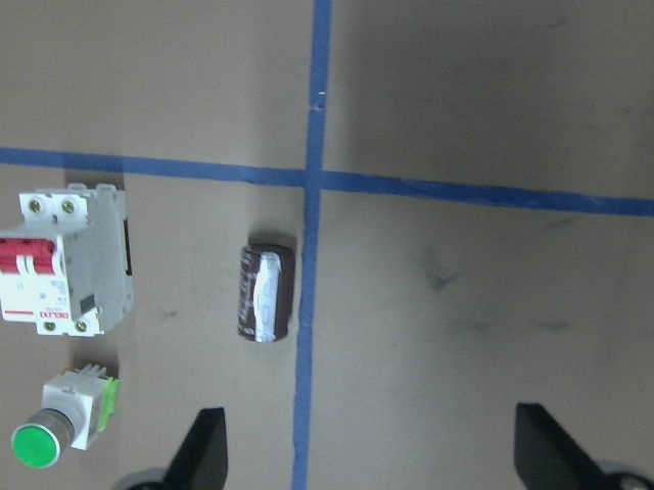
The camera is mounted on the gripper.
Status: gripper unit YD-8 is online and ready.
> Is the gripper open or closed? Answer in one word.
Open
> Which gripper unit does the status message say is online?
Unit YD-8
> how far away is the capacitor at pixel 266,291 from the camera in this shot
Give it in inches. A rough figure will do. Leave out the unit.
10
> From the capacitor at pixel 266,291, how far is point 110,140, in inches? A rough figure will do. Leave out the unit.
5
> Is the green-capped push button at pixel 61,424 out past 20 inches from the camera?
no
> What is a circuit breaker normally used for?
It cuts off the electric current when there is an overload or a fault.
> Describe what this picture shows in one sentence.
A few electrical parts, including a white breaker with a red switch, a green push button and a small dark cylinder, lie on a greyish surface marked with crossing blue lines, with gripper fingers at the bottom edge.
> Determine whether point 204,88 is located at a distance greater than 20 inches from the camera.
no
